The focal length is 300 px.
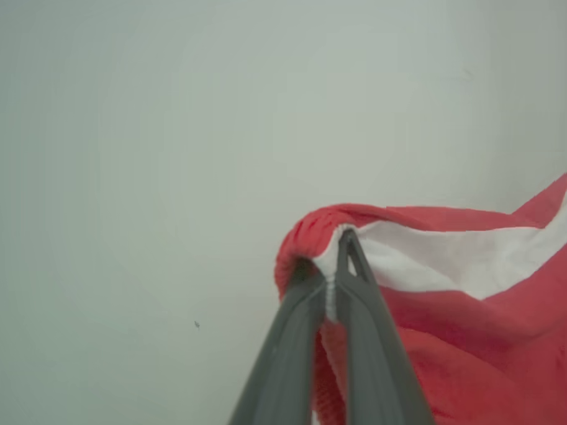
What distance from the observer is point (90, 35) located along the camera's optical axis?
30.2 cm

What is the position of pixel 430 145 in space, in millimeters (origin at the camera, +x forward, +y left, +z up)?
(480, -245, 114)

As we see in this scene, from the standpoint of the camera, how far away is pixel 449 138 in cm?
49.4

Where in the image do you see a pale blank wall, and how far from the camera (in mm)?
(115,147), 310 mm

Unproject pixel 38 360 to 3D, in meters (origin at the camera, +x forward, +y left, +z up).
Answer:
(0.299, 0.232, -0.140)

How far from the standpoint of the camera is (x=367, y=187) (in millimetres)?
429

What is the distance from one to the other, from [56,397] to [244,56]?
40.8 cm

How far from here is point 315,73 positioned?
0.394 m

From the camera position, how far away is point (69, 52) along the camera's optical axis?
0.963ft

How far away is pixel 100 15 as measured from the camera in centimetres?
30.7

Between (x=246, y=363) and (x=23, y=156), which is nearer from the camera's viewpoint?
(x=23, y=156)

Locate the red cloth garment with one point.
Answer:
(488, 329)

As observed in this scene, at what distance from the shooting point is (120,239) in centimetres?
32.0

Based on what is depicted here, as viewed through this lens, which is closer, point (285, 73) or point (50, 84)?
point (50, 84)

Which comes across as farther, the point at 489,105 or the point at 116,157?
the point at 489,105

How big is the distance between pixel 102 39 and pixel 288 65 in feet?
0.627

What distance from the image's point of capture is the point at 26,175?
28.7 cm

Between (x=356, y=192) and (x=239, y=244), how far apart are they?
177 millimetres

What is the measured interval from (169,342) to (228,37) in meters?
0.347
